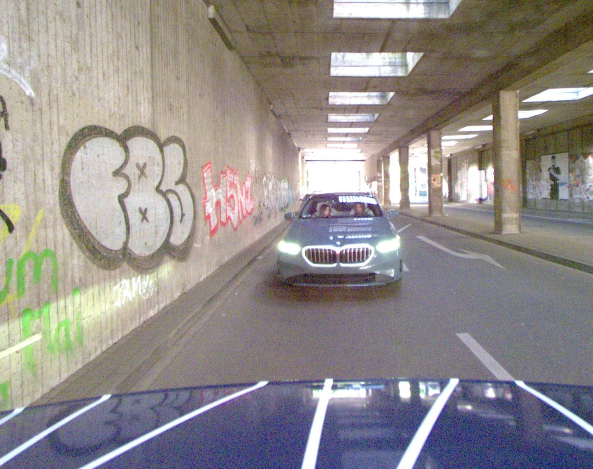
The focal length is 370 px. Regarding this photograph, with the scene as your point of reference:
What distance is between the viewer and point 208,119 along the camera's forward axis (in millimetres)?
6804

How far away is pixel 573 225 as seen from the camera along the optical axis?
1413 cm

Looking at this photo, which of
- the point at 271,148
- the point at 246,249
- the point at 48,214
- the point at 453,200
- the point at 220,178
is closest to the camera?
the point at 48,214

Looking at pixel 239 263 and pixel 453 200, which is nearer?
pixel 239 263

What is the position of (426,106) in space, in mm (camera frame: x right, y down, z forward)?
(5152, -5025, 13717)

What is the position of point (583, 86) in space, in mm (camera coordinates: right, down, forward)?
(9577, -4878, 11082)

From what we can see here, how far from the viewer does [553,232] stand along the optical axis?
1165cm

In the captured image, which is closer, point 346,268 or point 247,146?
point 346,268

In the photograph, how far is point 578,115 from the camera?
16364 mm

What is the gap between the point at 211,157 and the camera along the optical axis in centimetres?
694

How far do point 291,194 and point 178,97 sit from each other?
1726 cm

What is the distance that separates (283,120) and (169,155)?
12962 millimetres

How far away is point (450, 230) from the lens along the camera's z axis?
12721 millimetres

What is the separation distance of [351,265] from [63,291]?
313cm

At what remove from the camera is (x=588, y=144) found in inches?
676

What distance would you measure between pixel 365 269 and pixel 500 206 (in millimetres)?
7144

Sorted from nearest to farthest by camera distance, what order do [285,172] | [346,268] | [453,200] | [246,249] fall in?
1. [346,268]
2. [246,249]
3. [285,172]
4. [453,200]

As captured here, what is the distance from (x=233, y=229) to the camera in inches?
340

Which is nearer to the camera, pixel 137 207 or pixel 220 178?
pixel 137 207

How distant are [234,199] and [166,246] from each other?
3.80 m

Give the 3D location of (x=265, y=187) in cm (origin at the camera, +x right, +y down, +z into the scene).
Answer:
(-105, -168, 1311)

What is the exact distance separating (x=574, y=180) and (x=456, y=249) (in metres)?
14.5

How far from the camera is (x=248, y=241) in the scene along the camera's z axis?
10.2 m
